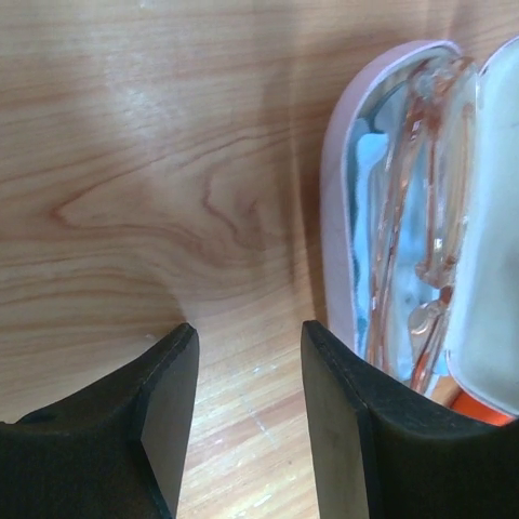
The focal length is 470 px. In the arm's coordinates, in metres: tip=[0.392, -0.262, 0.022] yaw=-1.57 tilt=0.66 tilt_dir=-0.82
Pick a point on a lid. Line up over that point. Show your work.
Lid: pixel (509, 178)
Spot straight below the gripper: (230, 308)
Gap right in the picture ≈ 0.084 m
Gap up in the picture ≈ 0.043 m
Picture right, in the arm's axes = (cos(yaw), sin(yaw)) = (cos(-1.57), sin(-1.57)) = (0.001, -1.000)
Picture up, in the arm's axes = (-sin(yaw), cos(yaw)) = (1.000, 0.001)
Move = gap right × picture right + gap up × picture up = 0.084 × (0.001, -1.000) + 0.043 × (1.000, 0.001) = (0.043, -0.084) m
Target = tip + move = (0.392, -0.262) + (0.043, -0.084) = (0.435, -0.346) m
Length of the move = √(0.043² + (-0.084)²) = 0.094 m
Already lined up (within 0.02 m)? 0.094 ≥ 0.02, so no
